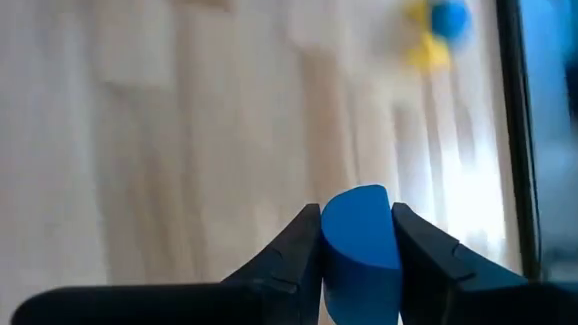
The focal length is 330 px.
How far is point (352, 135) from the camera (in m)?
0.268
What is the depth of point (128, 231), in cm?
18.4
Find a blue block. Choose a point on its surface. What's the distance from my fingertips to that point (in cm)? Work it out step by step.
Where the fingertips would meet: at (358, 217), depth ≈ 10.9 cm
Blue block: at (359, 243), depth ≈ 8.4 cm
Forward = object depth - fingertip depth = 8.4 - 10.9 = -2.5 cm
Right of the fingertips ≈ -0.2 cm
Down from the fingertips ≈ 0.3 cm
Distance = sqrt(forward^2 + right^2 + down^2) = sqrt((-2.5)^2 + (-0.2)^2 + 0.3^2) = 2.5 cm
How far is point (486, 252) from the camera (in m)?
0.354
